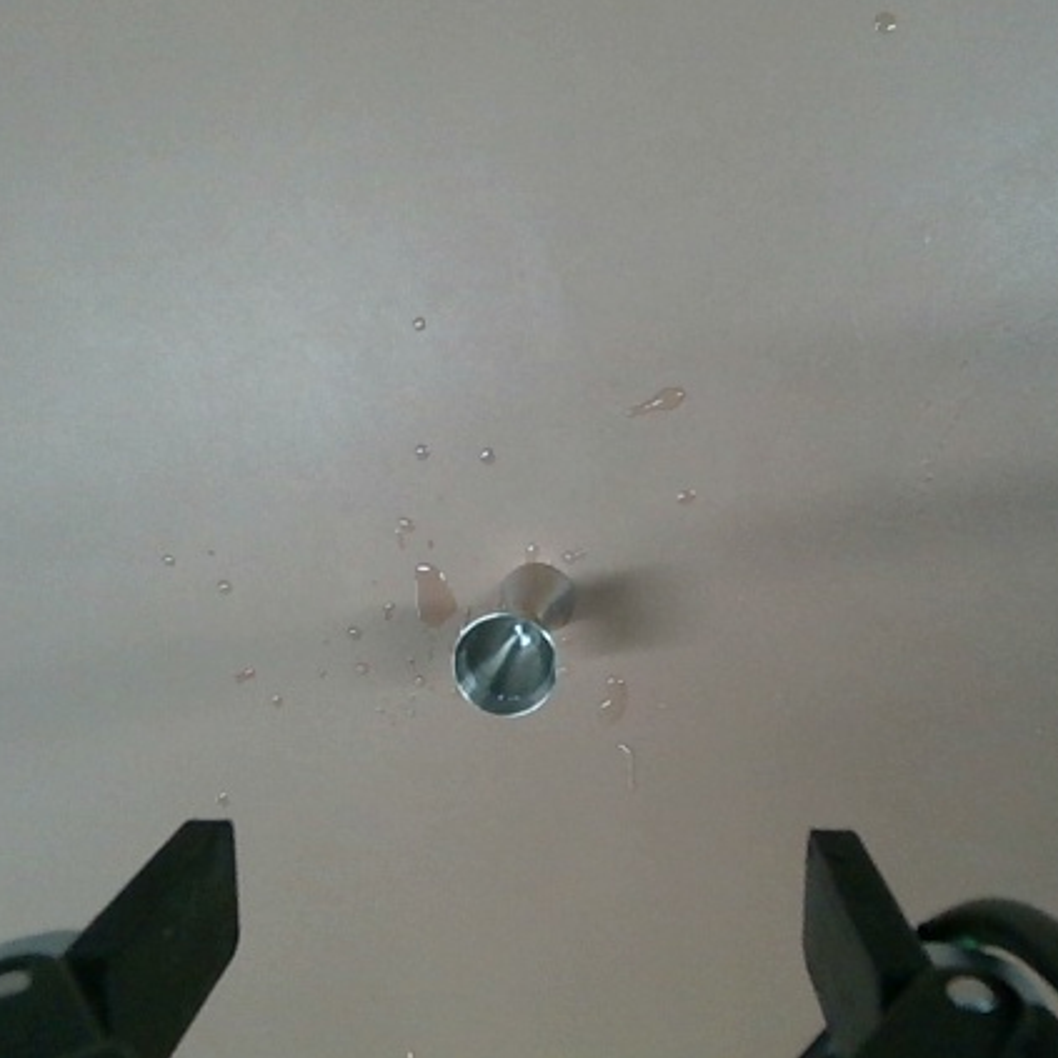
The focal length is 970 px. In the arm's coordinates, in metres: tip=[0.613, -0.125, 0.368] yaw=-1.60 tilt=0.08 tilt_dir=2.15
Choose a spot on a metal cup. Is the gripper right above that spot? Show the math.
Metal cup: at (508, 659)
Where the gripper would land: (609, 531)
Offset right in the image ≈ -0.042 m
Offset up in the image ≈ -0.040 m
Image right, in the arm's axes = (cos(yaw), sin(yaw)) = (cos(-1.60), sin(-1.60)) = (-0.029, -1.000)
Image up, in the arm's axes = (-sin(yaw), cos(yaw)) = (1.000, -0.029)
Move = offset right × image right + offset up × image up = -0.042 × (-0.029, -1.000) + (-0.040) × (1.000, -0.029) = (-0.039, 0.043) m
Target = tip + move = (0.613, -0.125) + (-0.039, 0.043) = (0.574, -0.082) m
Distance to move = √((-0.039)² + 0.043²) = 0.058 m
Lined up (within 0.02 m)? 0.058 ≥ 0.02, so no
